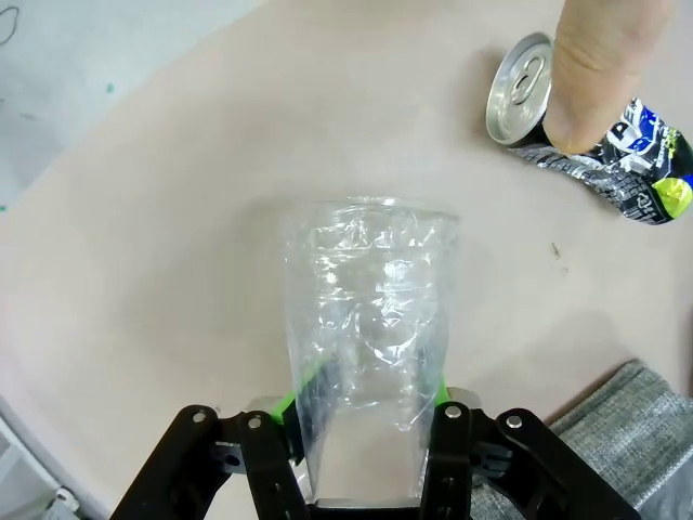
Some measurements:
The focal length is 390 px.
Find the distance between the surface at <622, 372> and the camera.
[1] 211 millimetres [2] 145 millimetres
[1] 211 millimetres
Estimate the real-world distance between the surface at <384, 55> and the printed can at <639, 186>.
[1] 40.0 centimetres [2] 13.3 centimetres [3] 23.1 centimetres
[2] 13.3 centimetres
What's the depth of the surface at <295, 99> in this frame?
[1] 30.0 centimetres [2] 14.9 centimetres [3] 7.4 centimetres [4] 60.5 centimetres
[2] 14.9 centimetres
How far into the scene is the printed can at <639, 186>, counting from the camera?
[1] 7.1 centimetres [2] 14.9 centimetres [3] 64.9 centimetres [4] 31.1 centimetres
[2] 14.9 centimetres
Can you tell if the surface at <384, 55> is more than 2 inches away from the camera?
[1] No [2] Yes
[2] Yes
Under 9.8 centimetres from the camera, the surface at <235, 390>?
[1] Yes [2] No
[2] No
